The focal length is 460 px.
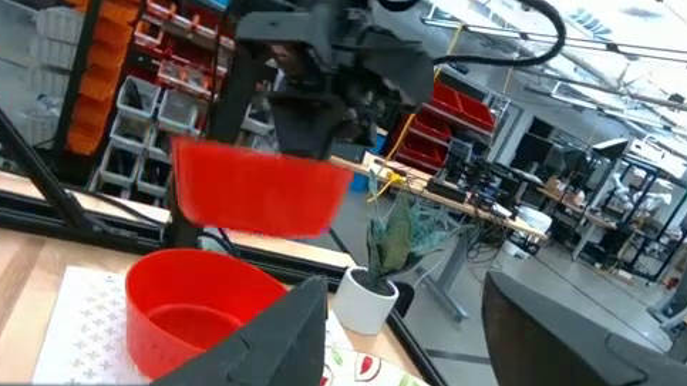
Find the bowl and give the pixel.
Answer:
(259,188)

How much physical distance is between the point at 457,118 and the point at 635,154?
7.211 feet

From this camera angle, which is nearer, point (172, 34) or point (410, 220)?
point (410, 220)

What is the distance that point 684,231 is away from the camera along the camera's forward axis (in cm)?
506.0

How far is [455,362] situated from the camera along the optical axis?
2.553 meters

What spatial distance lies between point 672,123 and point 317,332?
20.694ft

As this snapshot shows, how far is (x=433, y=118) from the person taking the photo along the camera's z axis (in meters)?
5.190

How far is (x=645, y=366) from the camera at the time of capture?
0.061 metres

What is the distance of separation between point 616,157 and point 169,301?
19.812 feet

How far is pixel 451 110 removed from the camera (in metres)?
5.166

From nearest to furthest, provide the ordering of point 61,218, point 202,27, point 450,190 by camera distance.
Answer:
point 61,218 < point 202,27 < point 450,190

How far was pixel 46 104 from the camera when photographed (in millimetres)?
2620

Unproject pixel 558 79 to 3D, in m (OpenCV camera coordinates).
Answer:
(2.515, -1.326, 5.342)

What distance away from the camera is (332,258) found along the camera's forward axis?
943 millimetres

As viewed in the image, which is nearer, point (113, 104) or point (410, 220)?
point (410, 220)

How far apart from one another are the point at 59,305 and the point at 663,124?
6.266 meters

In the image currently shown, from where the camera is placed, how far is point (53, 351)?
26.3 centimetres

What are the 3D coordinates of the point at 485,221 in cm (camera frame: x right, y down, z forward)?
(90.2, 18.2, 287.9)
